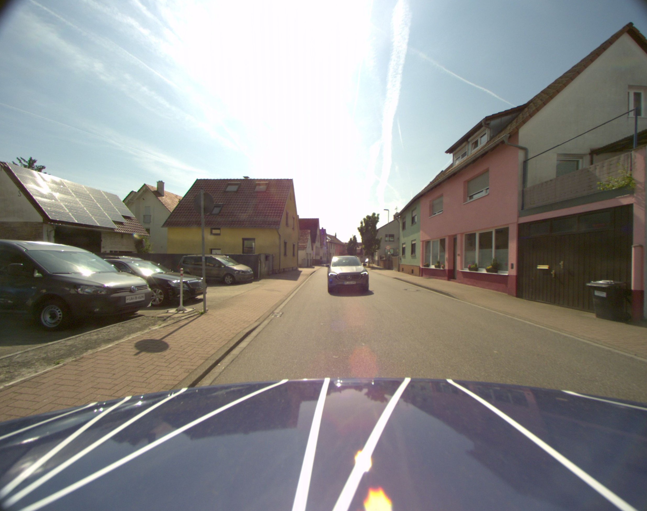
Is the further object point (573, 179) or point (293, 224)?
point (293, 224)

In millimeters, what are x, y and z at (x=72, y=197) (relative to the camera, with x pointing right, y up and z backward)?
(-20196, 4624, -19595)

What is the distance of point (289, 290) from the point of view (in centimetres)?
1197

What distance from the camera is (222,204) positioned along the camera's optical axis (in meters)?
21.3

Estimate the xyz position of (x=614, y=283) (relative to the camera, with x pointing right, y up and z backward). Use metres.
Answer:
(7.28, -0.70, -5.80)

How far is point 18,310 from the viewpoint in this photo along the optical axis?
12.8 ft

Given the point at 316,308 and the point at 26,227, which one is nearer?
the point at 316,308

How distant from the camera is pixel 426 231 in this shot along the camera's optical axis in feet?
55.5

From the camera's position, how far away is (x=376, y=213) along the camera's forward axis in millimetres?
37902

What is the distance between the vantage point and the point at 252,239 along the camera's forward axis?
18.9 metres

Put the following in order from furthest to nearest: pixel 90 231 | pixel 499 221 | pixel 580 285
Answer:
pixel 90 231, pixel 499 221, pixel 580 285

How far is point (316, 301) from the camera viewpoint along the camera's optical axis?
29.6 ft

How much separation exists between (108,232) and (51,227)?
3.72 m

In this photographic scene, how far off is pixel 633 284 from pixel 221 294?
12.9 metres

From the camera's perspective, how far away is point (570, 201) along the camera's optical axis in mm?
7006

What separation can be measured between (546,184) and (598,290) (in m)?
3.89

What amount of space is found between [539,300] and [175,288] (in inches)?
461

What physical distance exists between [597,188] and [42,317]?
489 inches

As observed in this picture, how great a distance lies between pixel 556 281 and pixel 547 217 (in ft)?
6.86

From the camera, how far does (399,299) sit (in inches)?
352

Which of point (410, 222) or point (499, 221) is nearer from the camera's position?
point (499, 221)

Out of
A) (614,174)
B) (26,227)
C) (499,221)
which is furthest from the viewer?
(26,227)

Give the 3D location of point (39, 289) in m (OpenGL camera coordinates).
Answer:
(-4.94, -0.60, -4.23)
